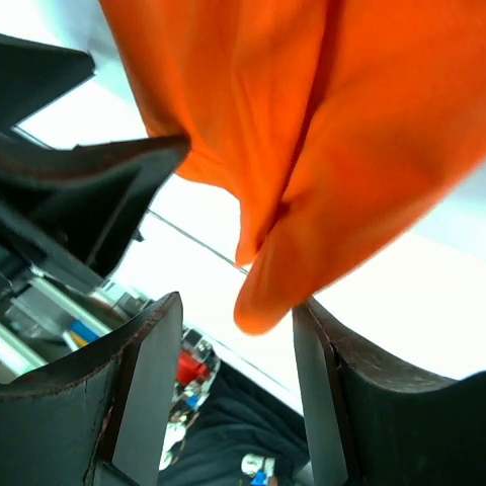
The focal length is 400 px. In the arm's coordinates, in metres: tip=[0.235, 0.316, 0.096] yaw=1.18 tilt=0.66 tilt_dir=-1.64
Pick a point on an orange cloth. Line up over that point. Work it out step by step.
Orange cloth: pixel (337, 113)
Where the gripper would land: (279, 243)
Offset right in the image: about 0.001 m
Offset up in the image: about 0.047 m
Image right, in the arm's axes = (cos(yaw), sin(yaw)) = (cos(1.18), sin(1.18)) = (0.381, 0.925)
Image up, in the arm's axes = (-sin(yaw), cos(yaw)) = (-0.925, 0.381)
Move = offset right * image right + offset up * image up = 0.001 * (0.381, 0.925) + 0.047 * (-0.925, 0.381) = (-0.043, 0.019) m
New position = tip + move = (0.235, 0.316) + (-0.043, 0.019) = (0.192, 0.335) m
Length of the move = sqrt((-0.043)^2 + 0.019^2) = 0.047 m
Lined up before moving (within 0.02 m)? 0.047 >= 0.02, so no
